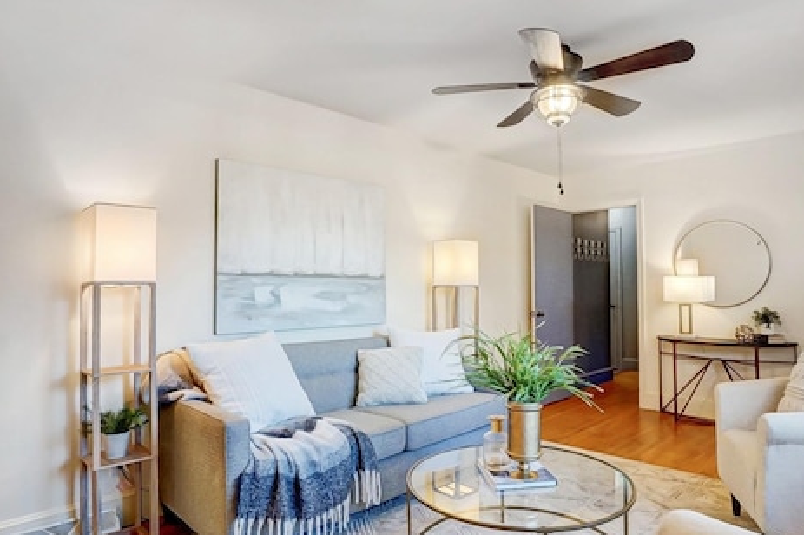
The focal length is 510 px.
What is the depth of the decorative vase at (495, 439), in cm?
226.0
